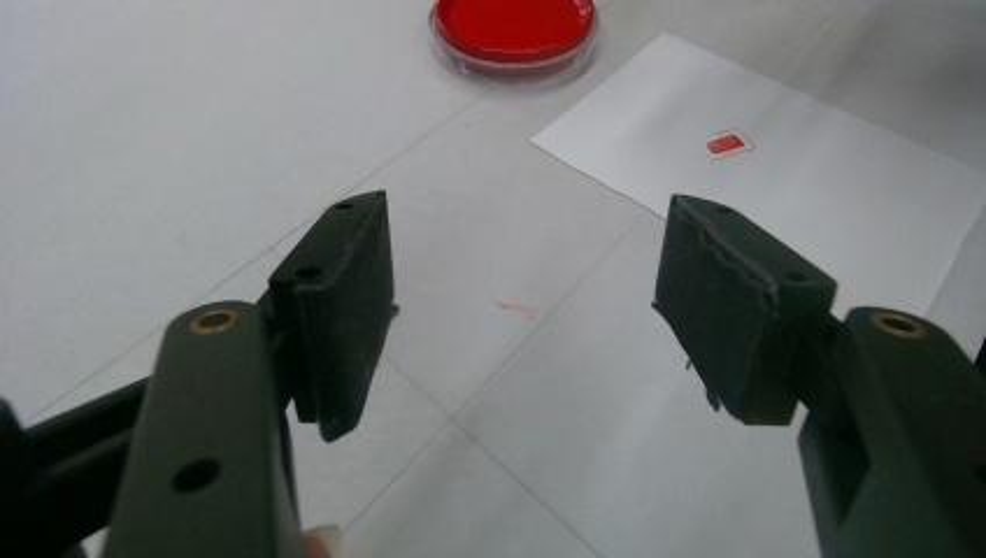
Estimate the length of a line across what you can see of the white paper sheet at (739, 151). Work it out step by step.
Real span: about 14.9 cm
Edge pixels: (607, 81), (952, 264)
Apparent span = sqrt((952 - 607)^2 + (264 - 81)^2) = 391 px
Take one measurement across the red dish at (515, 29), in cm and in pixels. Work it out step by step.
Real span: about 6.7 cm
Edge pixels: (440, 38), (589, 38)
Apparent span = 589 - 440 = 149 px
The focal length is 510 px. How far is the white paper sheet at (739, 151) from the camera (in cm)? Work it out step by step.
Depth = focal length * real span / apparent span = 510 * 14.9 / 391 = 19.4 cm
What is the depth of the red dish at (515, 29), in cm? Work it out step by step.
Depth = focal length * real span / apparent span = 510 * 6.7 / 149 = 22.9 cm
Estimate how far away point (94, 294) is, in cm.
17.1
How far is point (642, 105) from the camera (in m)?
0.222
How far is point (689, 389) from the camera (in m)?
0.151
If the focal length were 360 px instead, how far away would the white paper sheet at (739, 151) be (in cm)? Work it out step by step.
Depth = focal length * real span / apparent span = 360 * 14.9 / 391 = 13.7 cm
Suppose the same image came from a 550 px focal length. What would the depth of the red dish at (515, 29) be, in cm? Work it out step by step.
Depth = focal length * real span / apparent span = 550 * 6.7 / 149 = 24.7 cm
